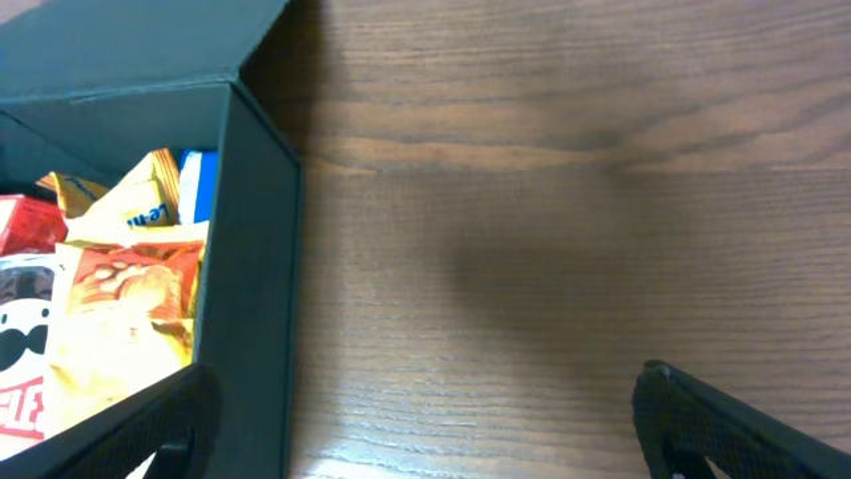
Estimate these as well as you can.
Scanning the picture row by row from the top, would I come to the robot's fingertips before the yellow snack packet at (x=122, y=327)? No.
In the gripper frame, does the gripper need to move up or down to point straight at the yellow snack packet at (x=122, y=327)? Down.
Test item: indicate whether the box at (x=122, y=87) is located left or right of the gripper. Left.
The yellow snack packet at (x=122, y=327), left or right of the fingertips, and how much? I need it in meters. 0.116 m left.
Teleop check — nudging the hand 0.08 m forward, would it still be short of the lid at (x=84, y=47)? Yes.
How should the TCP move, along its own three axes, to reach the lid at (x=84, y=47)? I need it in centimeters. 18.7 cm left, 6.9 cm up, 18.5 cm forward.
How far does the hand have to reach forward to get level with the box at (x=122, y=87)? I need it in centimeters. 12.9 cm.
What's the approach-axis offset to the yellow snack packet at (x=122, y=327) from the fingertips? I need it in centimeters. 6.3 cm.
